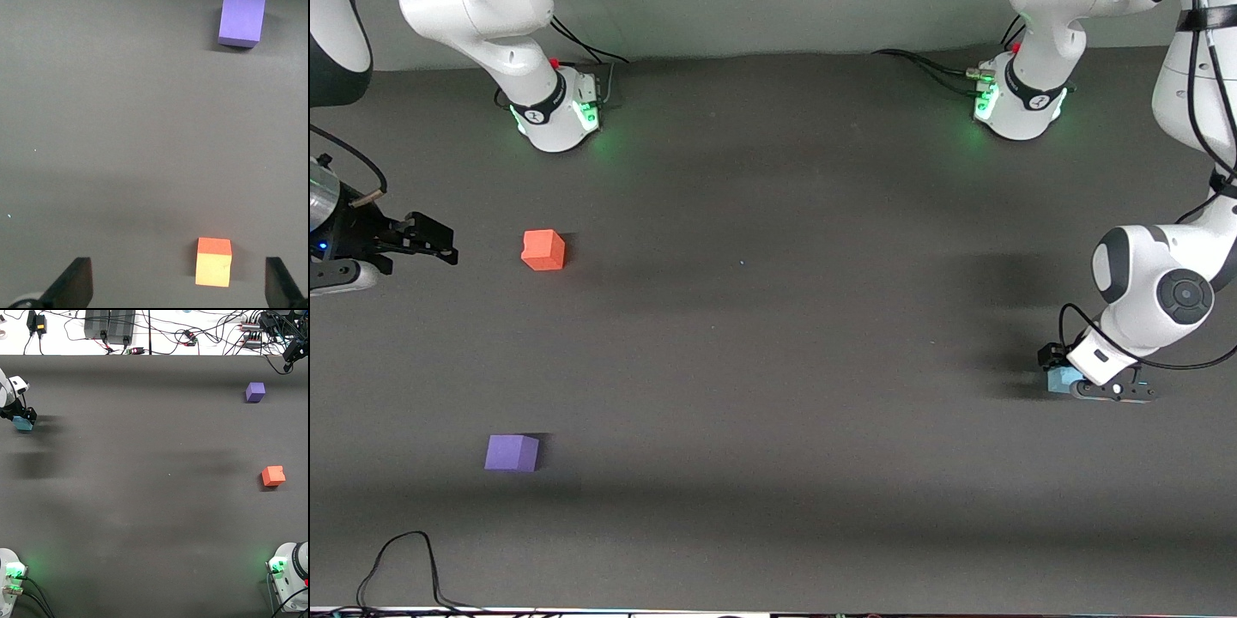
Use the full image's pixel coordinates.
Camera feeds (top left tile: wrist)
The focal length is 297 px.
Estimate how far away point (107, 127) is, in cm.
53.9
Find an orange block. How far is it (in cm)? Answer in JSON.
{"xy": [214, 262], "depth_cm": 51.5}
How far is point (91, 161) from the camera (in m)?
0.555
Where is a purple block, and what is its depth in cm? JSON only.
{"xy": [241, 20], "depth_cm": 43.2}
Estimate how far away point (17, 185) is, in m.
0.575
